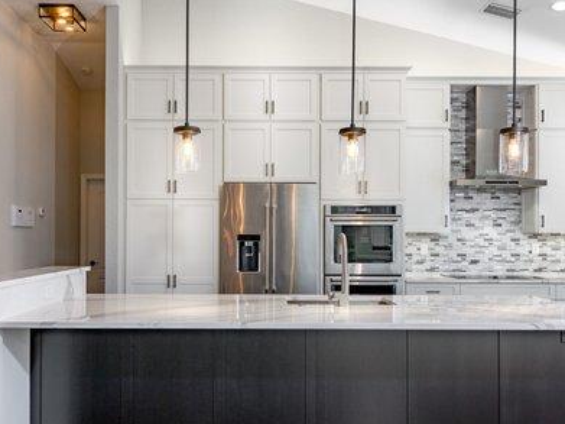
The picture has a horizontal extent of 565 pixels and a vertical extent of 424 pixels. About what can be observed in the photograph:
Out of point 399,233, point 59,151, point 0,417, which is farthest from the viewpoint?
point 59,151

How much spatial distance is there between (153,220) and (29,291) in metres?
2.00

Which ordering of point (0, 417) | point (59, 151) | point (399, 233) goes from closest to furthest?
1. point (0, 417)
2. point (399, 233)
3. point (59, 151)

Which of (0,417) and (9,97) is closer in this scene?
(0,417)

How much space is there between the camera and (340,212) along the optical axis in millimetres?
4593

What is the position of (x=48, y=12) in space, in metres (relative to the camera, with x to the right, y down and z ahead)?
(-2.04, -1.75, 4.76)

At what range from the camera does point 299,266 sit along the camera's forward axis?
4.54 meters

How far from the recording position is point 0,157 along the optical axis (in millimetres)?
4677

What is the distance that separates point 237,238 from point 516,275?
276 cm

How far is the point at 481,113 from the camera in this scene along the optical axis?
491cm

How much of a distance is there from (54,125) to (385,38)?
3.69 meters

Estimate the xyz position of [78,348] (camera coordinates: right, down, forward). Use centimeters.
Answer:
(-104, 70, 273)

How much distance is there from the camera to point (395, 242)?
4531mm

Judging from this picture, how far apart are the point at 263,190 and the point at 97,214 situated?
9.57 feet

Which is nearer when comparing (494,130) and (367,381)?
(367,381)

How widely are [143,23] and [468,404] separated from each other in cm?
484

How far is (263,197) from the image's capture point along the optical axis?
458 cm

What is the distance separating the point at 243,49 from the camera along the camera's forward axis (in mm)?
5478

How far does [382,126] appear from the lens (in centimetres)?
462

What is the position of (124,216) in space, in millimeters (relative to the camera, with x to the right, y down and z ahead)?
(-1410, 42, 4783)

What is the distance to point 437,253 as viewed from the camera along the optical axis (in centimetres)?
516

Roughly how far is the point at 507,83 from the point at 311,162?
2.09 m

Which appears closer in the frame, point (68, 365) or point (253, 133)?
point (68, 365)
